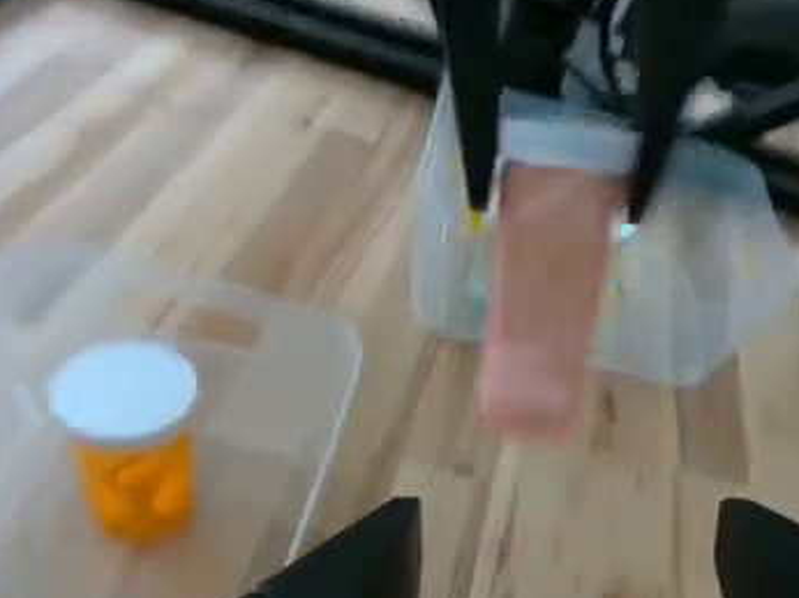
Question: am i left of the white cap at (130, 437)
Answer yes or no.
Answer: No.

Question: Advance the TCP 0.05 m along its approach direction: would it remain short of the white cap at (130, 437)? Answer yes or no.
Answer: Yes.

